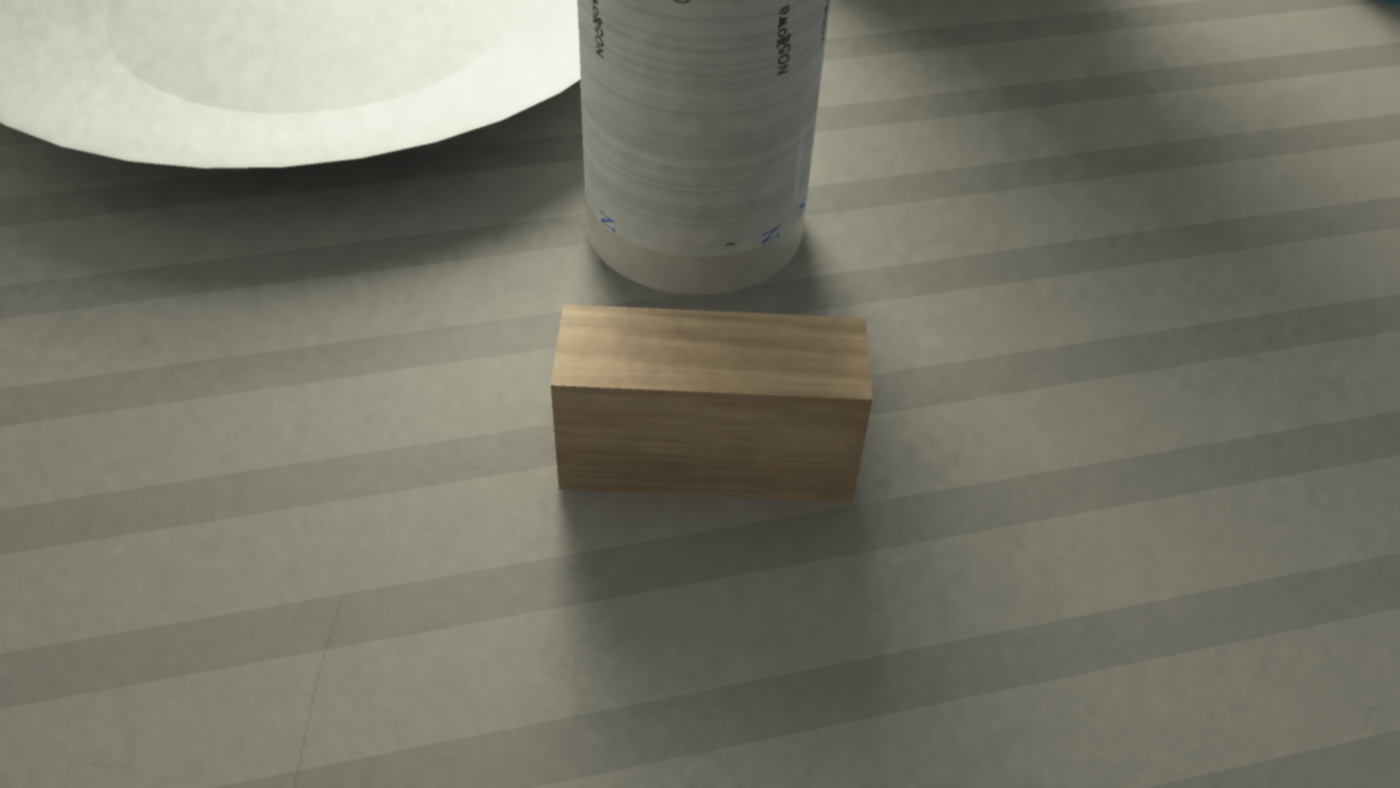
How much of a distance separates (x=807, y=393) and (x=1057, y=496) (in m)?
0.08

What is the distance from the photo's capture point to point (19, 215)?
0.40 metres

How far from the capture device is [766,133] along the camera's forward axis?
1.131 ft

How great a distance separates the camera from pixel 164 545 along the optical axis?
0.31m

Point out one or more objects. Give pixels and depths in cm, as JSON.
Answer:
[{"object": "block", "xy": [710, 403], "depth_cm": 30.1}]

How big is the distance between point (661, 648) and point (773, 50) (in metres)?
0.15

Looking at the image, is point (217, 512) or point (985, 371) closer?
point (217, 512)

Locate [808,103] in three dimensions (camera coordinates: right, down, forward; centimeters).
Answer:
(3.1, -8.2, 35.2)

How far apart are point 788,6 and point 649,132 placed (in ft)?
0.17

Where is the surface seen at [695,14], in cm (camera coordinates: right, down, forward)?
(-0.1, -9.5, 31.3)

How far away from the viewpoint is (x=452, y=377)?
1.161 feet

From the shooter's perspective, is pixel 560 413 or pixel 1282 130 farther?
pixel 1282 130

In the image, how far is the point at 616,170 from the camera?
35.9cm

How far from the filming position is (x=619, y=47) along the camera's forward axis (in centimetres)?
32.9

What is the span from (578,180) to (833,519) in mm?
160

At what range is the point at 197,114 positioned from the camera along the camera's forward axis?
42.6 cm

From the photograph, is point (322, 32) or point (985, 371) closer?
point (985, 371)

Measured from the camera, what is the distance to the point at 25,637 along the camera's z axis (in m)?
0.29
